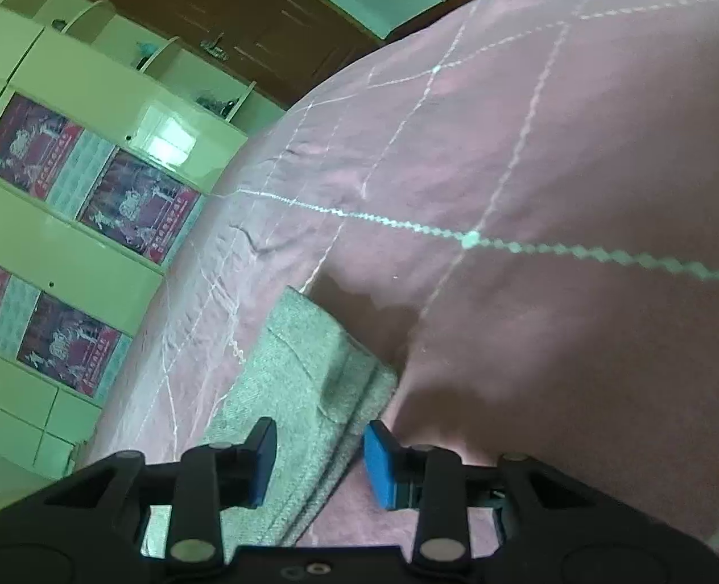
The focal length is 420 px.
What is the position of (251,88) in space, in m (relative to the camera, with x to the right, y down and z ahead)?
(-0.539, -1.084, 2.005)

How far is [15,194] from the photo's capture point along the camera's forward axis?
4.648ft

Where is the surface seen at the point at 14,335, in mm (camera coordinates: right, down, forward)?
(-1626, 165, 1518)

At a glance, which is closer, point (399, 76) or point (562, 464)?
point (562, 464)

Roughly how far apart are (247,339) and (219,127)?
5.669 ft

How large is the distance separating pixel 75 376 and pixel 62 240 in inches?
26.19

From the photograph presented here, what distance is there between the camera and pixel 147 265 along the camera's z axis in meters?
1.77

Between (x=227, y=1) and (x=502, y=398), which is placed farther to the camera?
(x=227, y=1)

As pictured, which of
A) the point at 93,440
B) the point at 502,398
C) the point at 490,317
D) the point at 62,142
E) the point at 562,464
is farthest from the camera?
the point at 62,142

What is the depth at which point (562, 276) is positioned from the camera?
0.15 metres

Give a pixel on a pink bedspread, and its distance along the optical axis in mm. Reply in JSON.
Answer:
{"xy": [585, 170], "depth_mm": 158}

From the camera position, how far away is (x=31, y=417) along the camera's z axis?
1.60 m

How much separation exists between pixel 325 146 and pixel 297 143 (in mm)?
126

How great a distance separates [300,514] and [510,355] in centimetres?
11.9

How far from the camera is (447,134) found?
0.871ft

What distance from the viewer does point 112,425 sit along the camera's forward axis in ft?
2.78

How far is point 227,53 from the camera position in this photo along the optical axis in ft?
6.92

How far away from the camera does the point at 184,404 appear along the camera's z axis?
44.5cm
